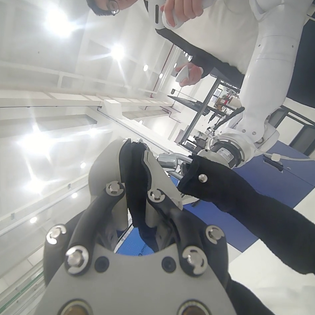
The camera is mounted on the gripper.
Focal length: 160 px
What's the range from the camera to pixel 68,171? 480.7 cm or so.
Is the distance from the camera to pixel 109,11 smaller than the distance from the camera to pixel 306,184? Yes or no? yes
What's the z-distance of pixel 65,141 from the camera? Roughly 454.9 cm.
